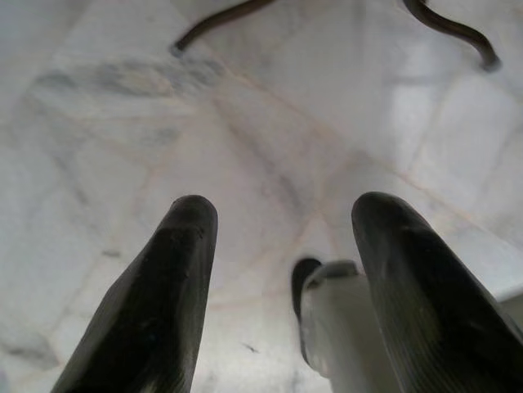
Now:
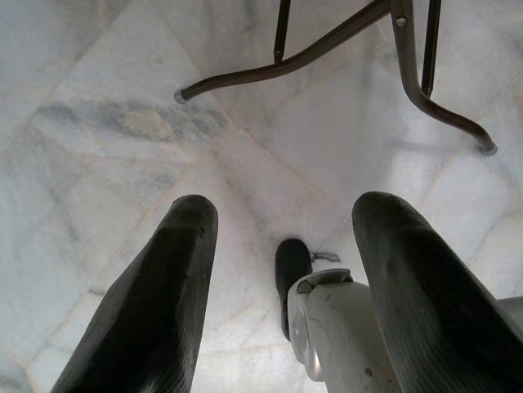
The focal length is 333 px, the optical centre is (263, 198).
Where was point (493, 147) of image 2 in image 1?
[497, 61]
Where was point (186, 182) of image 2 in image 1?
[190, 133]
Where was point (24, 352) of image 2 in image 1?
[45, 321]
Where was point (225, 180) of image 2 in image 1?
[228, 127]
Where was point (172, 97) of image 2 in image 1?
[167, 51]
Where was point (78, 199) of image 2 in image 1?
[83, 163]
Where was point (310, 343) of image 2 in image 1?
moved
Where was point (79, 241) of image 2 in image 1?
[89, 205]
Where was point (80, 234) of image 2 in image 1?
[89, 197]
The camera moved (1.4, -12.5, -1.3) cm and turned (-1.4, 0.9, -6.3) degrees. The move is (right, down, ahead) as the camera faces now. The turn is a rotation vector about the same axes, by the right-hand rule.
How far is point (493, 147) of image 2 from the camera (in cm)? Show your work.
Same point in image 1: (497, 61)
Lens distortion: small
Corrected for the turn = (497, 61) rotated by (1.4, -0.9, 6.3) degrees = (505, 79)
Parallax in y = 79 − 147 = -68 px
Pixels from centre = 79 − 198 = -119 px
Depth = (focal length × move down − pixels from centre × move ahead) ÷ parallax = (333 × (-12.5) − (-119) × (-1.3)) ÷ (-68) = (-4162.5 − 154.7) ÷ (-68) = -4317.2 ÷ (-68) = 63.5 cm
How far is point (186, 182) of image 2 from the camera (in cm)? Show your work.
Same point in image 1: (190, 133)
Lens distortion: small
Corrected for the turn = (190, 133) rotated by (1.4, -0.9, 6.3) degrees = (192, 116)
Parallax in y = 116 − 182 = -66 px
Pixels from centre = 116 − 198 = -82 px
Depth = (focal length × move down − pixels from centre × move ahead) ÷ parallax = (333 × (-12.5) − (-82) × (-1.3)) ÷ (-66) = (-4162.5 − 106.6) ÷ (-66) = -4269.1 ÷ (-66) = 64.7 cm
